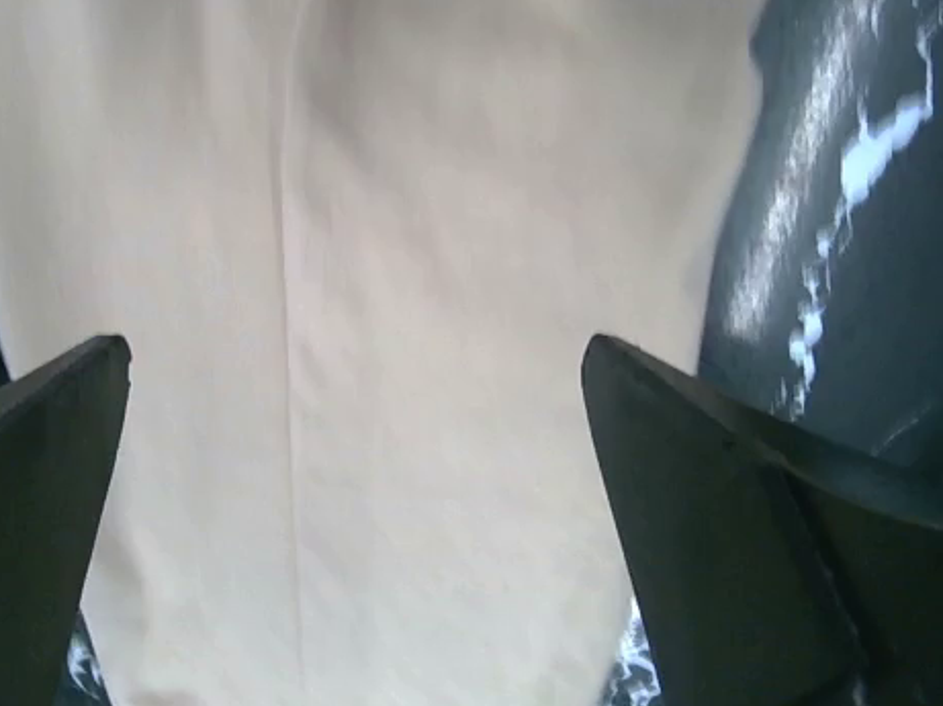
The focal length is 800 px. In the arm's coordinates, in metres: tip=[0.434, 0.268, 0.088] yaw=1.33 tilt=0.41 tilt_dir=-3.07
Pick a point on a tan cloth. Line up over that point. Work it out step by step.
Tan cloth: at (356, 170)
Going straight down, the gripper lands at: (391, 196)
Offset right in the image ≈ -0.009 m
Offset up in the image ≈ 0.007 m
Image right, in the arm's axes = (cos(yaw), sin(yaw)) = (cos(1.33), sin(1.33)) = (0.238, 0.971)
Image up, in the arm's axes = (-sin(yaw), cos(yaw)) = (-0.971, 0.238)
Move = offset right × image right + offset up × image up = -0.009 × (0.238, 0.971) + 0.007 × (-0.971, 0.238) = (-0.009, -0.007) m
Goal = tip + move = (0.434, 0.268) + (-0.009, -0.007) = (0.425, 0.261) m
Length of the move = √((-0.009)² + (-0.007)²) = 0.011 m
Already lined up (within 0.02 m)? 0.011 < 0.02, so yes
